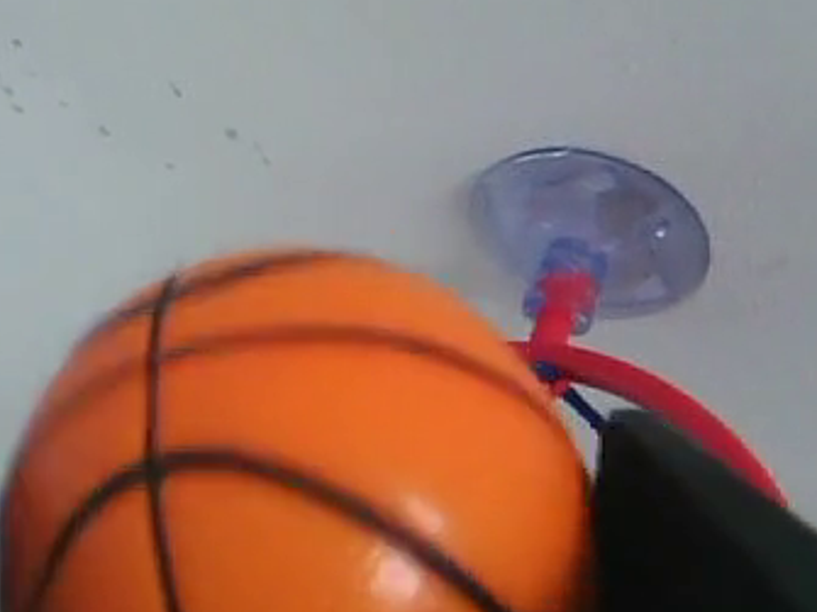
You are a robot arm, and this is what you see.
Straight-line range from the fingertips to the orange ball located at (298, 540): 2.8 centimetres.
